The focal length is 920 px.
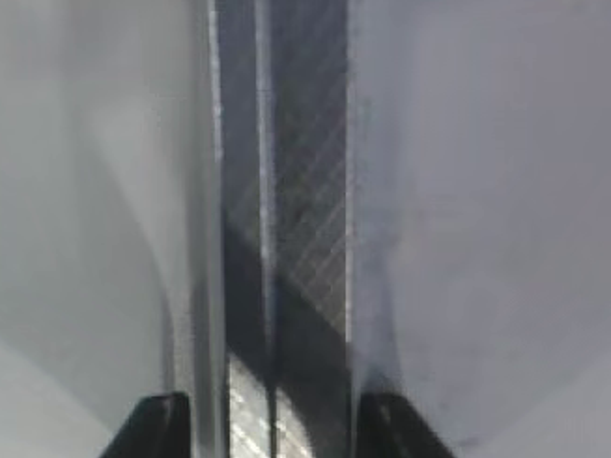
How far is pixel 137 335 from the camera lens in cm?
12.2

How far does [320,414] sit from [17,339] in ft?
0.137

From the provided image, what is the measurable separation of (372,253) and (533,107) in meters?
0.028

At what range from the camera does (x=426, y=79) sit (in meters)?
0.116

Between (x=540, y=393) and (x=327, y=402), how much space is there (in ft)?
0.109

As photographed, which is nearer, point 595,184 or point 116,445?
point 116,445

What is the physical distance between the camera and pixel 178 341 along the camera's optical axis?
0.123 meters

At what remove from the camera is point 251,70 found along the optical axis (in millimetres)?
108

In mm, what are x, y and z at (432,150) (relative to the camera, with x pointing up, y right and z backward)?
(10, 16, -119)

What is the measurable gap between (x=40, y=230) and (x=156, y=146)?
0.018 m

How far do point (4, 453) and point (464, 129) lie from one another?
0.076 m

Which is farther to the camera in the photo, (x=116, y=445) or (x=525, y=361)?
(x=525, y=361)

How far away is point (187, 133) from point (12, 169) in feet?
0.072

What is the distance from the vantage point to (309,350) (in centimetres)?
12.1

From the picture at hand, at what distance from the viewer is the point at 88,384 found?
0.405ft

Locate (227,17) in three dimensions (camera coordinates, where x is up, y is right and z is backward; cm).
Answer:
(2.4, -0.9, -10.6)

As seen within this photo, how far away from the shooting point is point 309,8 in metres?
0.108

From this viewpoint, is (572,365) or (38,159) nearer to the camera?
(38,159)

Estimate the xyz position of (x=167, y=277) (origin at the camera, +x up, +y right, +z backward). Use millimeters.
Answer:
(-6, -18, -120)

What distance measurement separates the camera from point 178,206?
0.117m

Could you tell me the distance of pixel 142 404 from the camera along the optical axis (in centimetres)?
11.3
